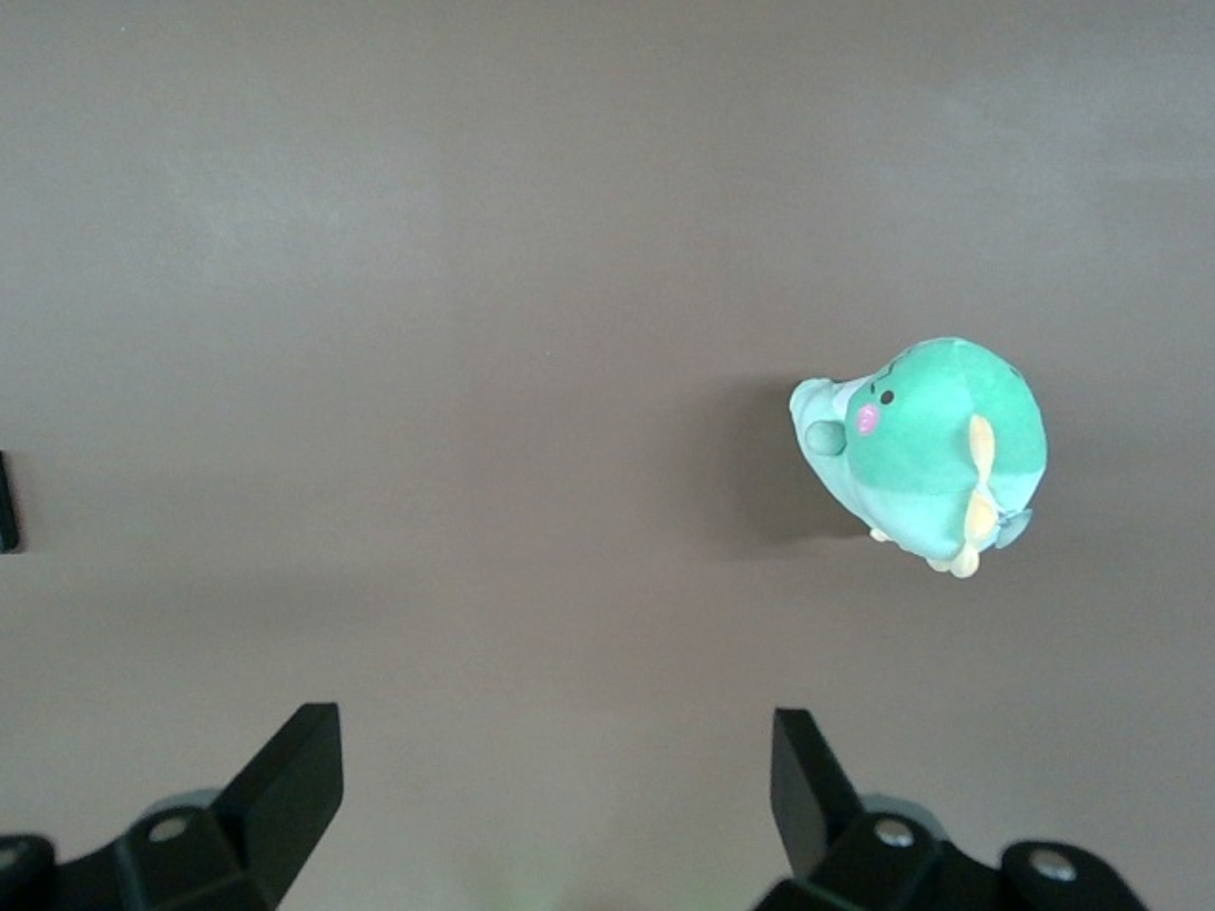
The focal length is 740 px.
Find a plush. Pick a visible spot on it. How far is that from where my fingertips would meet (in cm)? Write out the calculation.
Where the fingertips would meet: pixel (563, 725), depth ≈ 16.4 cm
Plush: pixel (931, 445), depth ≈ 38.3 cm
Forward = object depth - fingertip depth = 38.3 - 16.4 = 21.9 cm
Right of the fingertips ≈ 17.8 cm
Down from the fingertips ≈ -6.7 cm
Straight-line distance = √(forward² + right² + down²) = √(21.9² + 17.8² + (-6.7)²) = 29.0 cm
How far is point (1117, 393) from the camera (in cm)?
54.6
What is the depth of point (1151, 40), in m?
0.497
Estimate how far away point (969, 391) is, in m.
0.380
